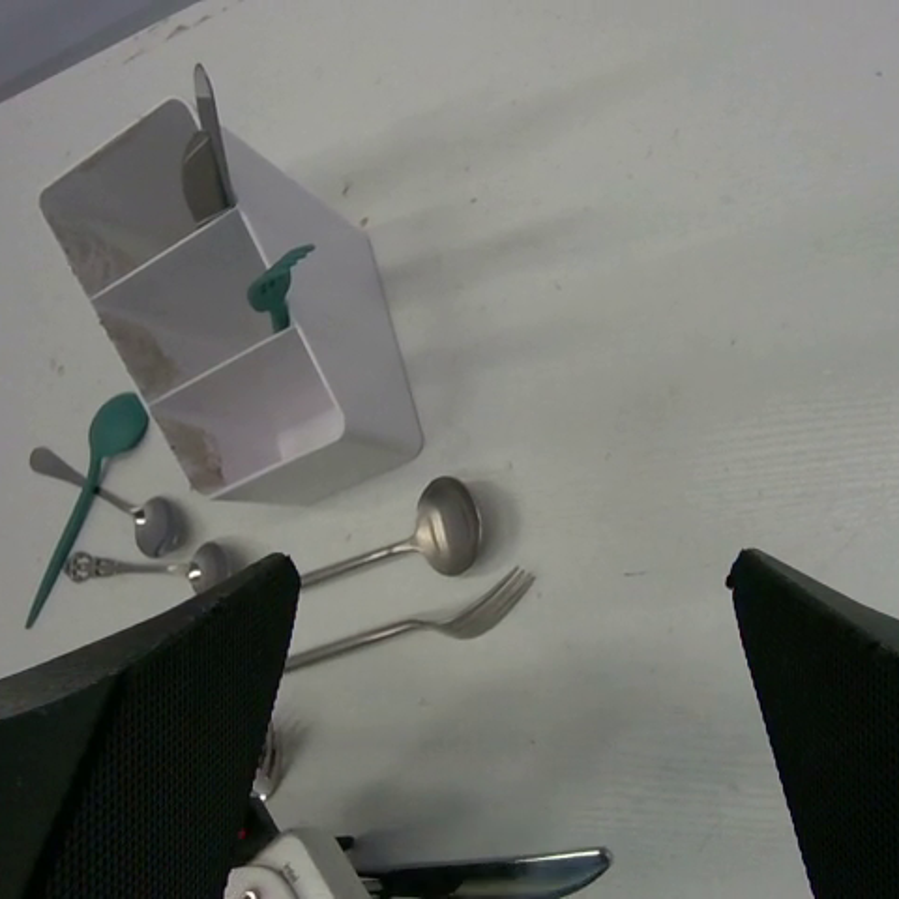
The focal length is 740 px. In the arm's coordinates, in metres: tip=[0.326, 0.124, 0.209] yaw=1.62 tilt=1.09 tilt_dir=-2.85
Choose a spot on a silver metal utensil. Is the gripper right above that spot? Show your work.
Silver metal utensil: at (206, 139)
Going straight down, the gripper lands at: (703, 566)
Offset right in the image: about -0.154 m
Offset up in the image: about 0.161 m
Image right, in the arm's axes = (cos(yaw), sin(yaw)) = (cos(1.62), sin(1.62)) = (-0.049, 0.999)
Image up, in the arm's axes = (-sin(yaw), cos(yaw)) = (-0.999, -0.049)
Move = offset right * image right + offset up * image up = -0.154 * (-0.049, 0.999) + 0.161 * (-0.999, -0.049) = (-0.153, -0.162) m
New position = tip + move = (0.326, 0.124) + (-0.153, -0.162) = (0.173, -0.038) m
Length of the move = sqrt((-0.153)^2 + (-0.162)^2) = 0.223 m
Lined up (within 0.02 m)? 0.223 >= 0.02, so no
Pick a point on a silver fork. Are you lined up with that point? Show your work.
Silver fork: at (442, 622)
Going straight down, the gripper lands at: (703, 566)
Offset right in the image: about -0.132 m
Offset up in the image: about -0.028 m
Image right, in the arm's axes = (cos(yaw), sin(yaw)) = (cos(1.62), sin(1.62)) = (-0.049, 0.999)
Image up, in the arm's axes = (-sin(yaw), cos(yaw)) = (-0.999, -0.049)
Move = offset right * image right + offset up * image up = -0.132 * (-0.049, 0.999) + (-0.028) * (-0.999, -0.049) = (0.034, -0.130) m
New position = tip + move = (0.326, 0.124) + (0.034, -0.130) = (0.360, -0.006) m
Length of the move = sqrt(0.034^2 + (-0.130)^2) = 0.134 m
Lined up (within 0.02 m)? 0.134 >= 0.02, so no
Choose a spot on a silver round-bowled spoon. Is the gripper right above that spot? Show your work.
Silver round-bowled spoon: at (424, 534)
Going straight down, the gripper lands at: (703, 566)
Offset right in the image: about -0.133 m
Offset up in the image: about 0.017 m
Image right, in the arm's axes = (cos(yaw), sin(yaw)) = (cos(1.62), sin(1.62)) = (-0.049, 0.999)
Image up, in the arm's axes = (-sin(yaw), cos(yaw)) = (-0.999, -0.049)
Move = offset right * image right + offset up * image up = -0.133 * (-0.049, 0.999) + 0.017 * (-0.999, -0.049) = (-0.010, -0.134) m
New position = tip + move = (0.326, 0.124) + (-0.010, -0.134) = (0.316, -0.010) m
Length of the move = sqrt((-0.010)^2 + (-0.134)^2) = 0.134 m
Lined up (within 0.02 m)? 0.134 >= 0.02, so no
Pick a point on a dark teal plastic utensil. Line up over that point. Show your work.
Dark teal plastic utensil: at (278, 285)
Going straight down, the gripper lands at: (703, 566)
Offset right in the image: about -0.144 m
Offset up in the image: about 0.111 m
Image right, in the arm's axes = (cos(yaw), sin(yaw)) = (cos(1.62), sin(1.62)) = (-0.049, 0.999)
Image up, in the arm's axes = (-sin(yaw), cos(yaw)) = (-0.999, -0.049)
Move = offset right * image right + offset up * image up = -0.144 * (-0.049, 0.999) + 0.111 * (-0.999, -0.049) = (-0.104, -0.149) m
New position = tip + move = (0.326, 0.124) + (-0.104, -0.149) = (0.222, -0.025) m
Length of the move = sqrt((-0.104)^2 + (-0.149)^2) = 0.182 m
Lined up to begin with (within 0.02 m)? 0.182 >= 0.02, so no
